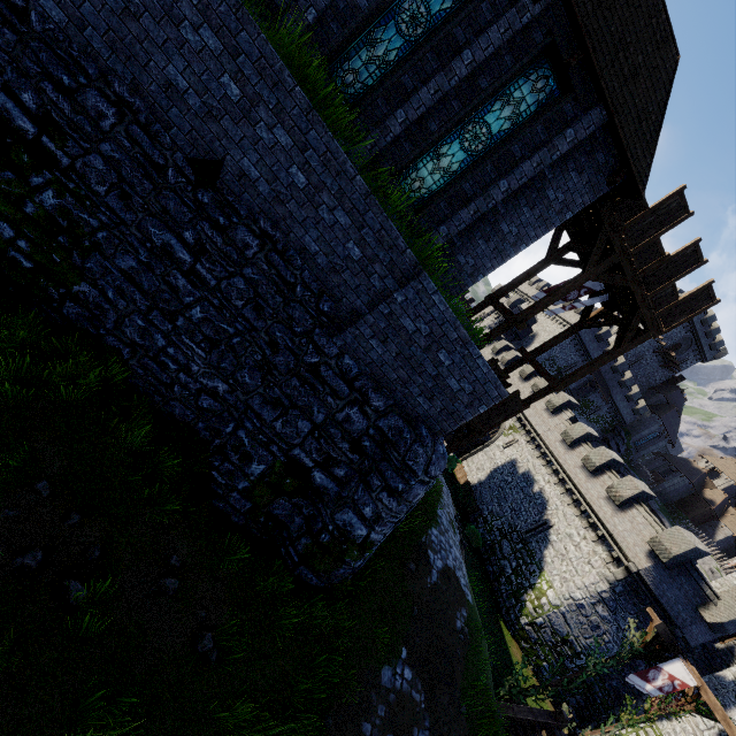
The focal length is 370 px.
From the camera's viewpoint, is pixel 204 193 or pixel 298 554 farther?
pixel 298 554

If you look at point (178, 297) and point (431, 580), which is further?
point (431, 580)

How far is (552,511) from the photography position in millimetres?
26641

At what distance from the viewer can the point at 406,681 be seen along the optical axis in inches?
364

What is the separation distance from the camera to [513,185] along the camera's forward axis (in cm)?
1008

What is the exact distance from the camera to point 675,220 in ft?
42.0

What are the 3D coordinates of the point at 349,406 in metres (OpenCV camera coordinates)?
(-0.40, 0.82, 7.79)

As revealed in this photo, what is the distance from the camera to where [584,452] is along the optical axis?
27.8 m

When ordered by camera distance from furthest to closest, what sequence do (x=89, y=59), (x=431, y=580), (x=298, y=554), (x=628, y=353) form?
1. (x=628, y=353)
2. (x=431, y=580)
3. (x=298, y=554)
4. (x=89, y=59)

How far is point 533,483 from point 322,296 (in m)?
28.3

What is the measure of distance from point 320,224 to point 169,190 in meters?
2.48

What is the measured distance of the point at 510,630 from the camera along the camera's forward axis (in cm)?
2311

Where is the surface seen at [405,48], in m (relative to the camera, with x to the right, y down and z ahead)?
(0.92, -7.83, 9.03)

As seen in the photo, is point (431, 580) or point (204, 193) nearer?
point (204, 193)

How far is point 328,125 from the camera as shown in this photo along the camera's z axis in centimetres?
750

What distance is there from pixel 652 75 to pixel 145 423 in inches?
596

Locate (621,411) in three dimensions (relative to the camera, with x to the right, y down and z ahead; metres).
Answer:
(37.90, 6.45, 55.00)

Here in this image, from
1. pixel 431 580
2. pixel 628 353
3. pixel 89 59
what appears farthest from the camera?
pixel 628 353

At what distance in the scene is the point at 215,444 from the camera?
769cm

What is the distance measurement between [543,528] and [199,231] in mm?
28434

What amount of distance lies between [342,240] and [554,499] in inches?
1092

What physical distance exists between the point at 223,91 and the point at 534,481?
31236 mm

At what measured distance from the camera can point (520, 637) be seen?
74.9ft
